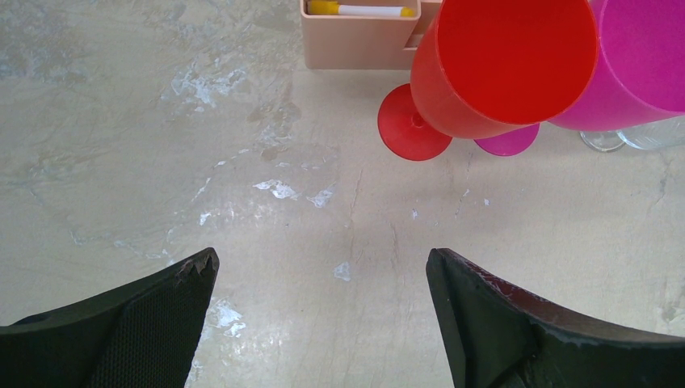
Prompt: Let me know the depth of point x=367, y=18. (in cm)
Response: About 24.1 centimetres.

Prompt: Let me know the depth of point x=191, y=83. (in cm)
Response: Close to 31.4 centimetres.

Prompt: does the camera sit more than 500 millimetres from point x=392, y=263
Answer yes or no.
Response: No

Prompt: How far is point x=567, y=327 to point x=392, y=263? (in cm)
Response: Straight line: 25.3 centimetres.

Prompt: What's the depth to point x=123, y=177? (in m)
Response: Point x=123, y=177 sits about 0.306 metres away.

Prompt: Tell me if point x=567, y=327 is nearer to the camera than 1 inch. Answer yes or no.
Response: No

